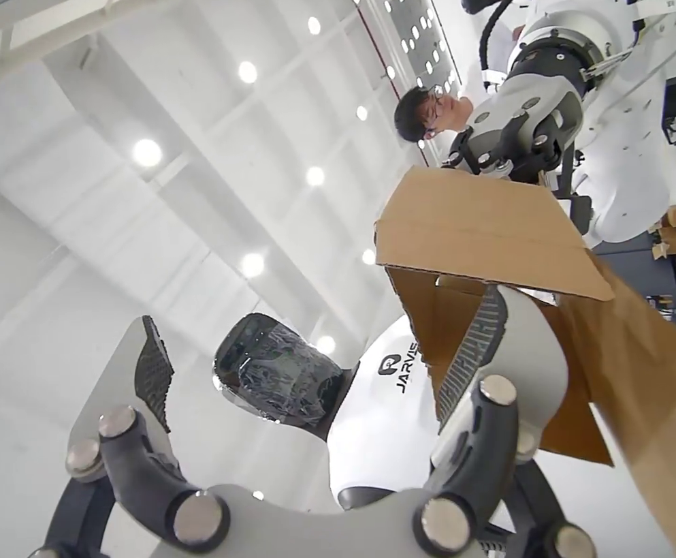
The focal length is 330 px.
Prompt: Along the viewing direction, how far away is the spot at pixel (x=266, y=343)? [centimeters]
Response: About 54.3 centimeters

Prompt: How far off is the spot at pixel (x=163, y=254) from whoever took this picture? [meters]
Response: About 4.014 meters

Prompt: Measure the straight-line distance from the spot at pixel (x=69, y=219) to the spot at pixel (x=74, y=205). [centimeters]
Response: About 17.2 centimeters

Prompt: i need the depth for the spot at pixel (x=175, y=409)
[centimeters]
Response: About 351.9 centimeters

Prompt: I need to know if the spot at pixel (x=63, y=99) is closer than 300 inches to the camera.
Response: Yes

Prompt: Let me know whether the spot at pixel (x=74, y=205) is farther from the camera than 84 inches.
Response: Yes

